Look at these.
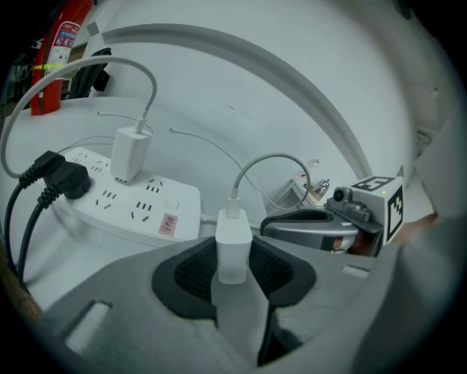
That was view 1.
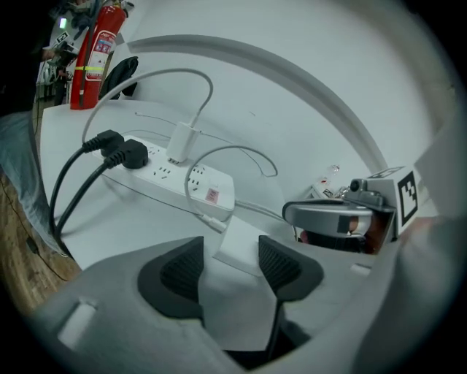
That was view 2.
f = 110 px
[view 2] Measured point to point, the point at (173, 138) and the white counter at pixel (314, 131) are 1079 mm apart.
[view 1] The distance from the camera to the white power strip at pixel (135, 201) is 97 mm.
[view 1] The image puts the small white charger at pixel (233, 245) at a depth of 95 mm.
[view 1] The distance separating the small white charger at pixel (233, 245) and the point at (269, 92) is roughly 1044 mm.
